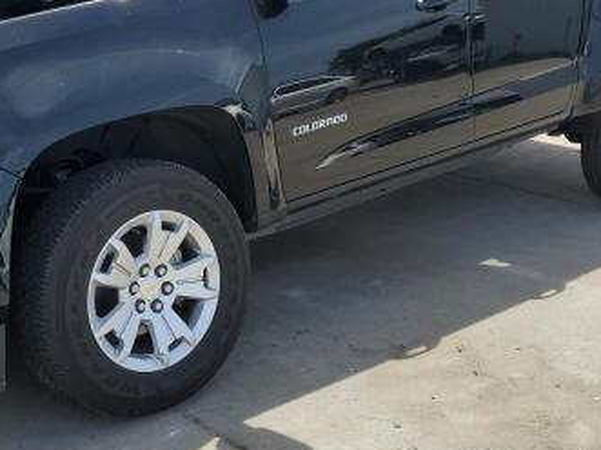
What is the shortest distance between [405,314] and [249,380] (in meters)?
0.83

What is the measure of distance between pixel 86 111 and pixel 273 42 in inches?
31.5

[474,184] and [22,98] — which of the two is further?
[474,184]

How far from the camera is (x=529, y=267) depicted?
436 cm

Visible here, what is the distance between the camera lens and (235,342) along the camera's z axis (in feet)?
10.4

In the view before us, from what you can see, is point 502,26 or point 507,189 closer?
point 502,26

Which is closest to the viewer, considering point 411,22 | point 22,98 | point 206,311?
point 22,98

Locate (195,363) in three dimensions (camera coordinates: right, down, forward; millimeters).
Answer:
(-337, 441, 3031)

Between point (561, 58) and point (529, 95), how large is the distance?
30 centimetres

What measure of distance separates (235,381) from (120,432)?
47cm

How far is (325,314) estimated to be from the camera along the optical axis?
150 inches

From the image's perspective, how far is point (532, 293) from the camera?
13.3 feet

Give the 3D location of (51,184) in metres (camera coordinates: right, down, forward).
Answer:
(-0.82, -0.13, 3.05)

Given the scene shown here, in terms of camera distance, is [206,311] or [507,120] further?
[507,120]

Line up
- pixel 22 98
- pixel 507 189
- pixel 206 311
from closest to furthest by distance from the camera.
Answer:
pixel 22 98, pixel 206 311, pixel 507 189

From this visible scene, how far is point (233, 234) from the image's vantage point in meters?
3.05

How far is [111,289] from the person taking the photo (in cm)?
288

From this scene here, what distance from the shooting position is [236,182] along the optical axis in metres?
3.29

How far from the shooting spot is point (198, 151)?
10.8 ft

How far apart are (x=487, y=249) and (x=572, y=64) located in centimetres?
97

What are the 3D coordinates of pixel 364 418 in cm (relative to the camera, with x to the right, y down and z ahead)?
(19, 60, 303)

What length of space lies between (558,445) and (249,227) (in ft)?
3.91

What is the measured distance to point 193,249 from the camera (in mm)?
3003
